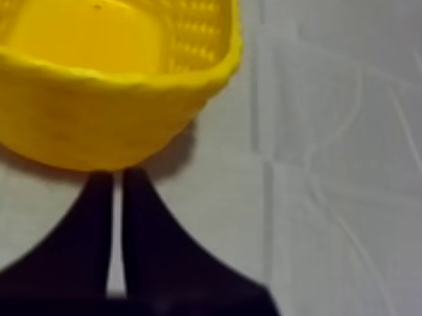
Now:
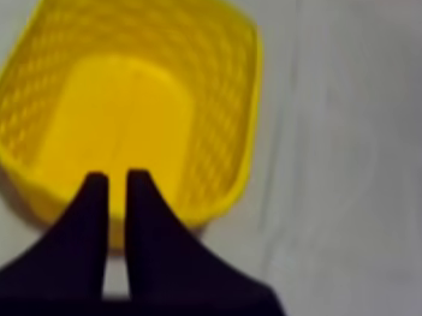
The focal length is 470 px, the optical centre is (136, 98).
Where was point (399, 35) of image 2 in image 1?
out of view
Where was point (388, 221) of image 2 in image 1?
[384, 147]
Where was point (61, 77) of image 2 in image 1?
[15, 6]
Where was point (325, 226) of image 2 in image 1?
[320, 150]
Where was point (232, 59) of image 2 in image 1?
out of view
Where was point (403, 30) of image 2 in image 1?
out of view
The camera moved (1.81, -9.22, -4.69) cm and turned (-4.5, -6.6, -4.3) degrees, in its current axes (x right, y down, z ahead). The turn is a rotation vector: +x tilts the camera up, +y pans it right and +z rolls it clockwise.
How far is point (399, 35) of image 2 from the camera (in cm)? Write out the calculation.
Same point in image 1: out of view, so can't triangulate
Depth by eye: about 60.2 cm
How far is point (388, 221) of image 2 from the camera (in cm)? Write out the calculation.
Same point in image 1: (384, 147)
Lens distortion: too large to triangulate
Depth by eye: about 42.3 cm
